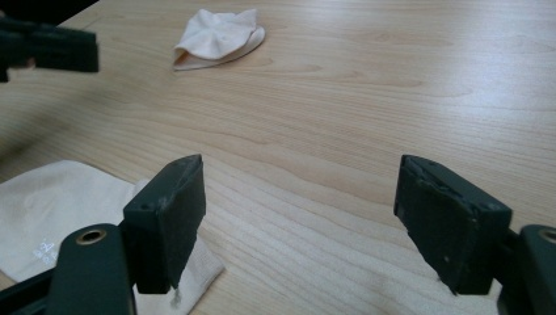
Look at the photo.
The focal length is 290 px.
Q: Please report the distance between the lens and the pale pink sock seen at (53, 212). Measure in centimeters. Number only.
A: 20
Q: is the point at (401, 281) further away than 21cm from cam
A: No.
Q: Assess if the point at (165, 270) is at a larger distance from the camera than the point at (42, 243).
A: No.
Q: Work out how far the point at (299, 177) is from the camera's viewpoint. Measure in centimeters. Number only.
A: 18
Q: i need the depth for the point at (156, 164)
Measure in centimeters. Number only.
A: 22
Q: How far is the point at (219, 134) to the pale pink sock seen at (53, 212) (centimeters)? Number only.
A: 13
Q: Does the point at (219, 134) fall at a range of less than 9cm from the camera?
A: No.
